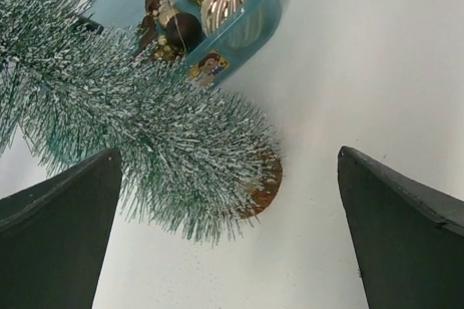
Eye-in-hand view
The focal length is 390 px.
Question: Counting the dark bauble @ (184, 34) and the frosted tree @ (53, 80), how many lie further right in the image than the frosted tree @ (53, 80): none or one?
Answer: one

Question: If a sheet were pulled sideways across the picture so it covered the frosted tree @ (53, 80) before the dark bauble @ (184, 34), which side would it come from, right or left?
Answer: left

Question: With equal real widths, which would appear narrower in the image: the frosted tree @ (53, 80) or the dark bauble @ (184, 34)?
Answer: the dark bauble

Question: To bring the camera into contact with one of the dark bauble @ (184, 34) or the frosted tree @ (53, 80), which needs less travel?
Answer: the frosted tree

